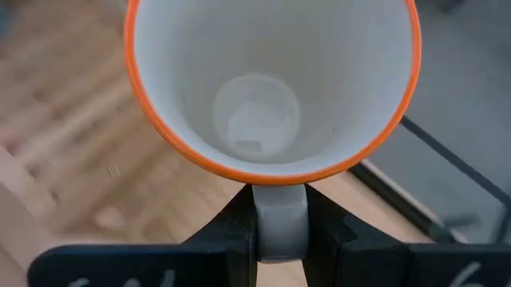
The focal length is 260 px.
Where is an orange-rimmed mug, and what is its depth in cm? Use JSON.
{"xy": [274, 80], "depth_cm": 13.4}
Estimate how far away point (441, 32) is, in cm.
184.7
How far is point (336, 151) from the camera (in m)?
0.081
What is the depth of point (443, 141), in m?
1.467
